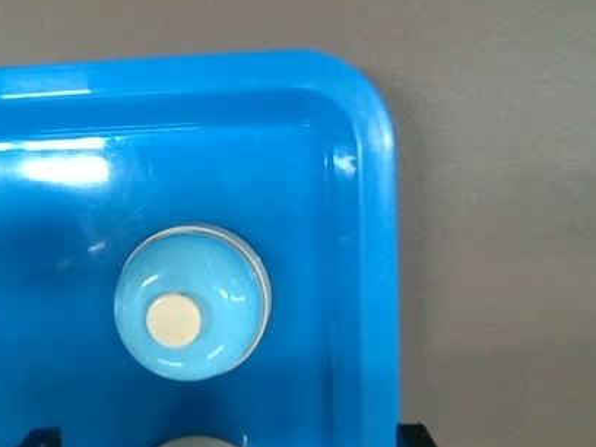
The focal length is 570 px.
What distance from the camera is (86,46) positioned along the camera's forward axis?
0.790 ft

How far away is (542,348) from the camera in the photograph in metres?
0.243

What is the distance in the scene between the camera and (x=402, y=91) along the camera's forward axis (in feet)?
0.778

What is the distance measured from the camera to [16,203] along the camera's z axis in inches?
9.64

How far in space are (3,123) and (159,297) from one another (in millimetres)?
103

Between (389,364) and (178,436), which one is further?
(178,436)

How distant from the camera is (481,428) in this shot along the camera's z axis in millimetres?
246

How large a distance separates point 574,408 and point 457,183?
0.108m

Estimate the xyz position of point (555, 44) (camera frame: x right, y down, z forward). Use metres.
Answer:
(0.104, -0.072, 0.234)

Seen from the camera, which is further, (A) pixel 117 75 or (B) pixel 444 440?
(B) pixel 444 440

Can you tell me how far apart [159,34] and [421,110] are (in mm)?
115

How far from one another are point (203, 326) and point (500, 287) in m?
0.125

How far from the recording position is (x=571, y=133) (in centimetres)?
23.6

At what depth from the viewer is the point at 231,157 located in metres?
0.239

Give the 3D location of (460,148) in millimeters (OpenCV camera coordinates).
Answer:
(67, -31, 238)

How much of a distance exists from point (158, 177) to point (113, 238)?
0.034 m

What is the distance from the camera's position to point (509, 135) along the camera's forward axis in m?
0.237

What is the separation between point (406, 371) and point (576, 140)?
0.118 m

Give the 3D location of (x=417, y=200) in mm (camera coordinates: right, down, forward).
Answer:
(49, -9, 240)

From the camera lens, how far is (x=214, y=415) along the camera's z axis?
0.817 ft
